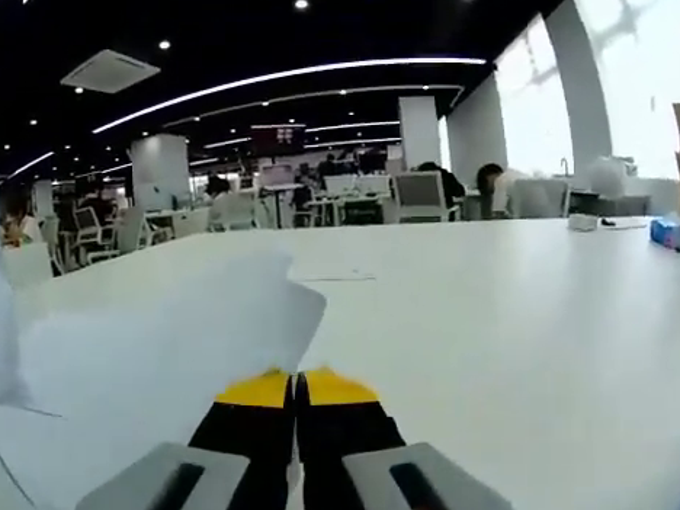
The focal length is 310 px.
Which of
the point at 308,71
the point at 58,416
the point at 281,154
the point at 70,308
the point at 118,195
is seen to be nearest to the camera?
the point at 58,416

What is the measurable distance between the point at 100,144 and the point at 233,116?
7.647 feet

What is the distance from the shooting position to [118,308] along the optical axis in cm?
35.4

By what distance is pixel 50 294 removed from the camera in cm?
39.3

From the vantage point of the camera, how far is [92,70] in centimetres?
186.7

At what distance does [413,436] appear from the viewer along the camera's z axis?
0.157m

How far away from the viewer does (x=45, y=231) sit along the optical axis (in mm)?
1745

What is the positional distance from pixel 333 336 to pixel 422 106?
5.172 metres

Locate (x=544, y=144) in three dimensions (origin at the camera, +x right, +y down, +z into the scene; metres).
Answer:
(2.178, -1.079, 2.544)

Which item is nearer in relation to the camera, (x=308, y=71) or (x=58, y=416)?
(x=58, y=416)

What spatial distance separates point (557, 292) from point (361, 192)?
2978mm

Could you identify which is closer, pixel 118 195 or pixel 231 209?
pixel 231 209

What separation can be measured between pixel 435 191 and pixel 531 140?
1.707m

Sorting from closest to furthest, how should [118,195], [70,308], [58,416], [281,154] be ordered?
[58,416] < [70,308] < [281,154] < [118,195]

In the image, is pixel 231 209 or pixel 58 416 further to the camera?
pixel 231 209

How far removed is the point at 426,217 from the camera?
2366 mm

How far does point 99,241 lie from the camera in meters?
3.000

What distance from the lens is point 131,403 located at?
172 mm

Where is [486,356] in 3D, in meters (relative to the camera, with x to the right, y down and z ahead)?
(0.125, 0.086, 0.230)

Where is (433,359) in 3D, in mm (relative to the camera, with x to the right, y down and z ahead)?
(80, 87, 238)

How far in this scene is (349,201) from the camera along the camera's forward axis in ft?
9.624

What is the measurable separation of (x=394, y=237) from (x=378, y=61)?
3307 mm

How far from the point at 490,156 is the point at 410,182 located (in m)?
2.361
